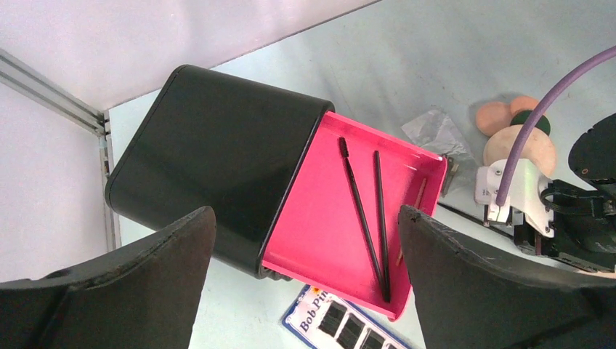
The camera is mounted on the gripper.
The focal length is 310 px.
Prompt: Which has the lower depth value, the spot at (225, 219) or the spot at (500, 315)? Use a full sentence.
Response: Between the spot at (225, 219) and the spot at (500, 315), the lens is nearest to the spot at (500, 315).

Prompt: distance camera the spot at (537, 61)
Tell me briefly.
Response: The spot at (537, 61) is at a depth of 19.2 in.

Prompt: What's the camera's distance to the spot at (553, 44)? Use a full sentence.
Response: The camera sees the spot at (553, 44) at a depth of 19.4 in.

Prompt: What's nearer the camera in this picture, the spot at (542, 177) or the spot at (557, 19)? Use a full sentence.
Response: Of the two, the spot at (542, 177) and the spot at (557, 19), the one nearest the camera is the spot at (542, 177).

Prompt: Report the depth value at the spot at (339, 89). Use a full sentence.
Response: The camera is separated from the spot at (339, 89) by 20.9 in.

Prompt: need distance the spot at (542, 177) to the spot at (225, 219)
Use a full sentence.
Response: The direct distance between the spot at (542, 177) and the spot at (225, 219) works out to 11.6 in.

Prompt: So how far is the spot at (339, 89) from the spot at (557, 19)? Use a full sentence.
Response: distance from the spot at (339, 89) to the spot at (557, 19) is roughly 14.6 in

